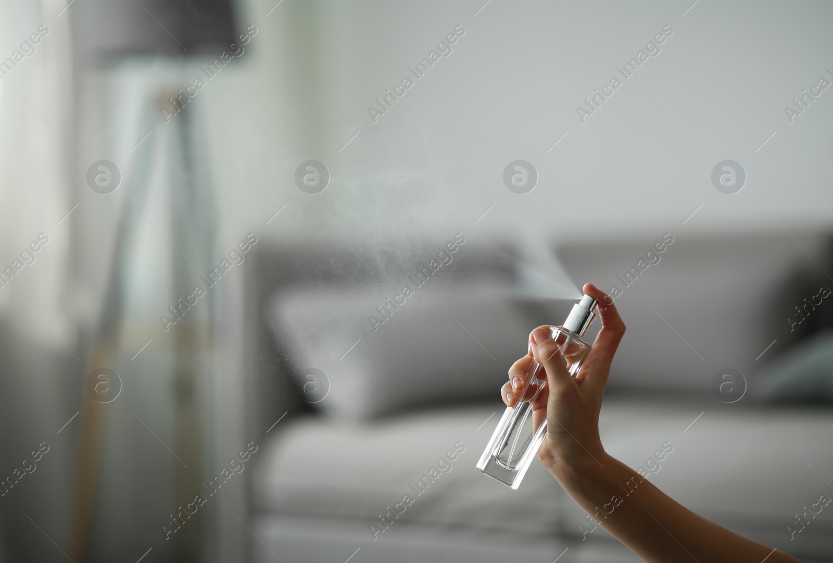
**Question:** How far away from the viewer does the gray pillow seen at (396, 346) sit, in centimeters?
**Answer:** 153.7 cm

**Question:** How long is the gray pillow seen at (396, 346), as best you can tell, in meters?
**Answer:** 0.450 m

